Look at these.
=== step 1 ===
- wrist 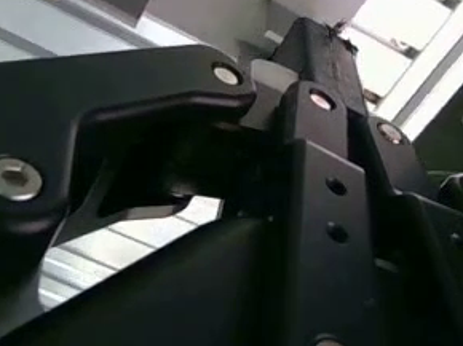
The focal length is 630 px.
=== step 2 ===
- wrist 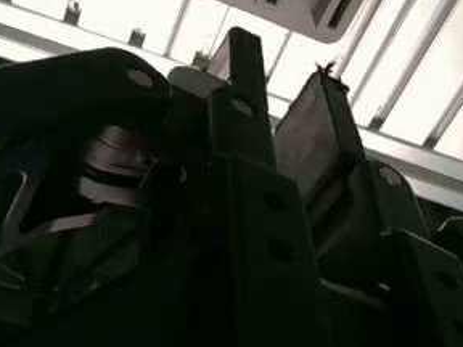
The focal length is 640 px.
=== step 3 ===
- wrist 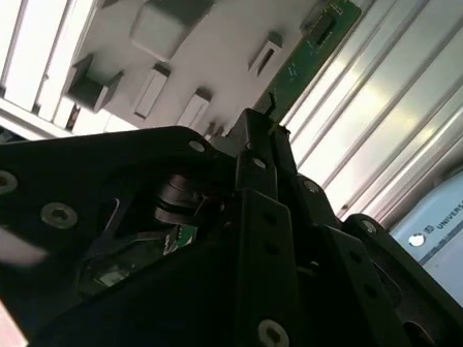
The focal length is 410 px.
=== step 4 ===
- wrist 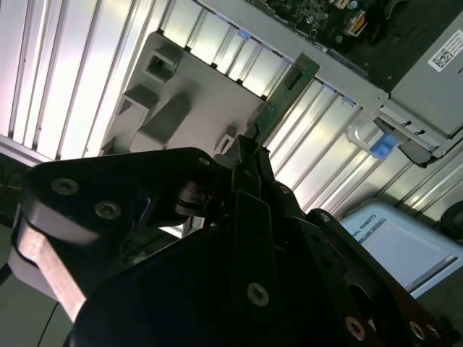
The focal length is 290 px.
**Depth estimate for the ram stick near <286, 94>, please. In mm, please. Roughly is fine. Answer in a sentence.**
I'd estimate 161 mm.

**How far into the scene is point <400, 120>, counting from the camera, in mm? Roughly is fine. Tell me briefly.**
Approximately 223 mm.

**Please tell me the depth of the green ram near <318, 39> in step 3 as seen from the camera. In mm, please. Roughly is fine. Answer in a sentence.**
The camera is 159 mm from the green ram near <318, 39> in step 3.

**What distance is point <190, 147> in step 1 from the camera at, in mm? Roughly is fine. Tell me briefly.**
Somewhere near 109 mm.

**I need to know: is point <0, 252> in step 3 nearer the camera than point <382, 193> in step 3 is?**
yep

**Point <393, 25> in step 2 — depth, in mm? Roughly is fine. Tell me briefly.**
Estimated at 364 mm.

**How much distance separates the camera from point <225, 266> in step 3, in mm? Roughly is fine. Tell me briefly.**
Maybe 82 mm.

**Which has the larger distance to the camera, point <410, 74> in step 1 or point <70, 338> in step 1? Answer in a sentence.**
I think point <410, 74> in step 1.

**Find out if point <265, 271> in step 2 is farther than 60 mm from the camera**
yep

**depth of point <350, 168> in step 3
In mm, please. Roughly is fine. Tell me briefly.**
About 447 mm.

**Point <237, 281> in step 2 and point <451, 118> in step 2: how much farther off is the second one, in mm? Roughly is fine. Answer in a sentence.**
Depth difference is 326 mm.

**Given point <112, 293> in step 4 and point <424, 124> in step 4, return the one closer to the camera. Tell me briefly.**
Point <112, 293> in step 4.

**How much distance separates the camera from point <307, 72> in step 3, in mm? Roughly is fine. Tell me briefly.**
Looks like 158 mm.

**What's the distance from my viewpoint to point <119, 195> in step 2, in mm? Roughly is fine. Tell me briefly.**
Roughly 107 mm.

